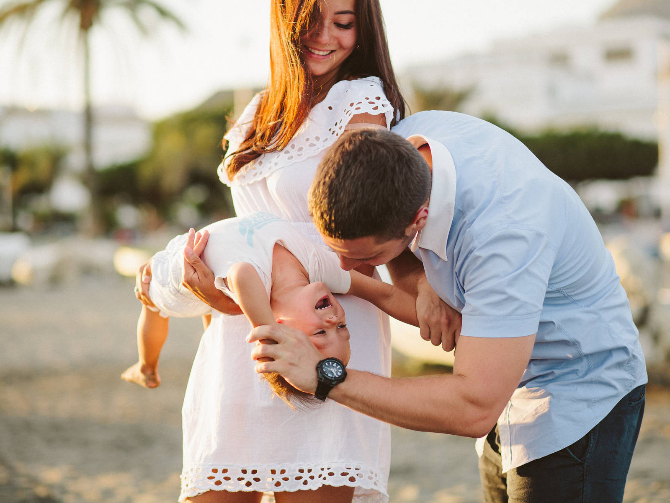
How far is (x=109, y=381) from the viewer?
8.05 meters

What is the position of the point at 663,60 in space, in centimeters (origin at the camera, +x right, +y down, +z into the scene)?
(2086, -1207, 4413)

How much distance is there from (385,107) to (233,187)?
24.4 inches

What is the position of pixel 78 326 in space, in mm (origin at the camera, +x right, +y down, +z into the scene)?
(-4179, 1220, 11530)

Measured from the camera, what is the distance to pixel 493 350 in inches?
68.3

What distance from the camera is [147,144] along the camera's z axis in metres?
38.6

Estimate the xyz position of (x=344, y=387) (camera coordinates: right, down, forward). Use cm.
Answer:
(3, 35, 181)

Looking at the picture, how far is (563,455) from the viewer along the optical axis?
196 cm

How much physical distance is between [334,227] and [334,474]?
807 millimetres

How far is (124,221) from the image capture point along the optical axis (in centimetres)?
4918

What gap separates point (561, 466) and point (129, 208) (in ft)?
172

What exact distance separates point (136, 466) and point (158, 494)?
682 mm

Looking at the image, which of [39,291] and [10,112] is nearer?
[39,291]

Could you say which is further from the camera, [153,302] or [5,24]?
[5,24]

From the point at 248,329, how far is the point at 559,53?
61875 millimetres

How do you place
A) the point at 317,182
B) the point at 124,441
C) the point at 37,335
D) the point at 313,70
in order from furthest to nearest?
1. the point at 37,335
2. the point at 124,441
3. the point at 313,70
4. the point at 317,182

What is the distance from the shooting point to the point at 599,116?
45789 millimetres

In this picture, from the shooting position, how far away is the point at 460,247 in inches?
71.5

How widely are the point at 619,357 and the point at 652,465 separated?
150 inches

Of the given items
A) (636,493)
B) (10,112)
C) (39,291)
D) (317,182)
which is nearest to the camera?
(317,182)

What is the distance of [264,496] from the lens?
248cm

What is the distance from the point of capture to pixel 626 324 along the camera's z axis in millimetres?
2005
